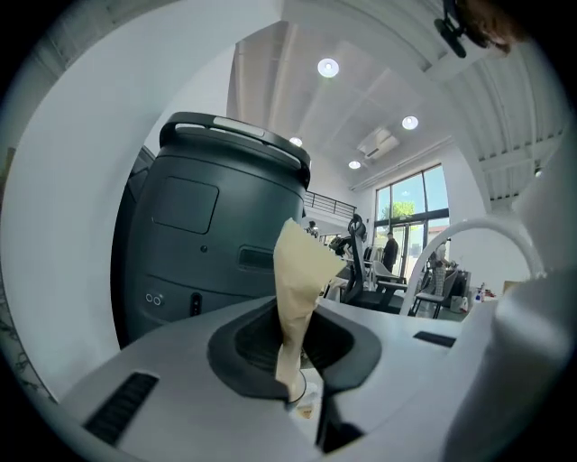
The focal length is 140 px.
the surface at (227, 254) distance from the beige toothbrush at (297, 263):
0.27m
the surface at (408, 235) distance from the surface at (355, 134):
4.21m
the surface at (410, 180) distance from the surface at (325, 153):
3.73m
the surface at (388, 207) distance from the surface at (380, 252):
1.97m
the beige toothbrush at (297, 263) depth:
0.08m
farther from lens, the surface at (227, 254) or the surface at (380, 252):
the surface at (380, 252)
